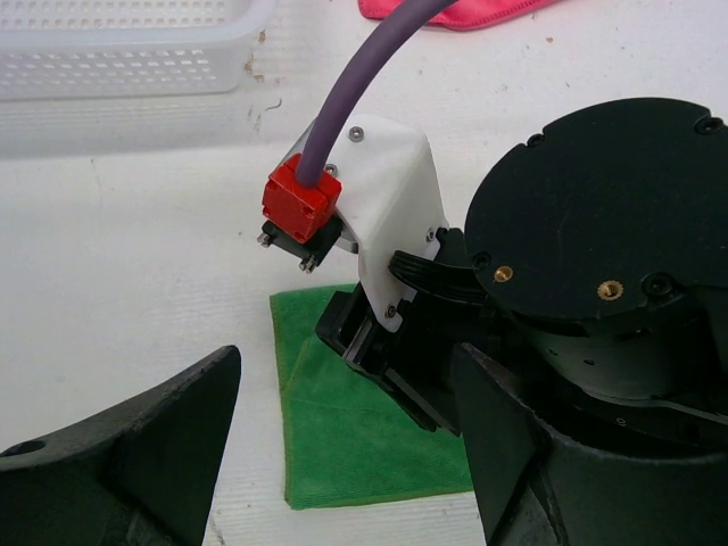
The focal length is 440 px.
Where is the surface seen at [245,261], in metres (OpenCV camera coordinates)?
(-0.093, -0.012, 0.326)

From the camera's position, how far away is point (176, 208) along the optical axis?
0.328m

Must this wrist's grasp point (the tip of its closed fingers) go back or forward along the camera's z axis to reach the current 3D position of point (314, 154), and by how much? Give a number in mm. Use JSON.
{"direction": "back", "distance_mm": 29}

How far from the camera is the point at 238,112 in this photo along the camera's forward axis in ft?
1.147

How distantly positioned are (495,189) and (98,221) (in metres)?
0.312

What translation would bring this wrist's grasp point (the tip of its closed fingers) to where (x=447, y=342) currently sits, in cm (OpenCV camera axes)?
(3.9, 0.2, 3.2)

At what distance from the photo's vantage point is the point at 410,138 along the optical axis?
160 mm

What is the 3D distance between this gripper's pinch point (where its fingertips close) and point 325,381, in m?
0.170

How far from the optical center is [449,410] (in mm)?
204

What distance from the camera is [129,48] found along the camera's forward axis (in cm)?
24.4

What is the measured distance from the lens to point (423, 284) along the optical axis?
0.552 feet

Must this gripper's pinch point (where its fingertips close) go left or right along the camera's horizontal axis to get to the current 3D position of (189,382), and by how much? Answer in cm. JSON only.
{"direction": "left", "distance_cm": 3.6}

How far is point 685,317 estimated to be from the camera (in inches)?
3.21

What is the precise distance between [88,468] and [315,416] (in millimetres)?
249

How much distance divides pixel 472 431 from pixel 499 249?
5.4 cm

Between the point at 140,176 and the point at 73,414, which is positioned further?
the point at 140,176

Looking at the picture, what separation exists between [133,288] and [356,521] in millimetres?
225

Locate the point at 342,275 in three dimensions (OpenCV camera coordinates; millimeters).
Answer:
(-21, -1, 332)

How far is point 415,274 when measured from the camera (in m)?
0.165

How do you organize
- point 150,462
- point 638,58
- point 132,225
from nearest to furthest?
point 150,462
point 132,225
point 638,58

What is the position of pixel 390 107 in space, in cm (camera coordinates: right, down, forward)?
(1.6, -14.0, 36.6)

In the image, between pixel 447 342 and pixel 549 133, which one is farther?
pixel 447 342

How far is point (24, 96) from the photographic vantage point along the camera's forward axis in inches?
12.64

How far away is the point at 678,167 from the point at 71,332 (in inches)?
13.75

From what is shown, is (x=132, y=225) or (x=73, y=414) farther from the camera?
(x=132, y=225)

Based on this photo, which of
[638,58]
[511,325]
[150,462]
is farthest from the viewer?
[638,58]

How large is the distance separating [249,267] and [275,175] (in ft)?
0.687
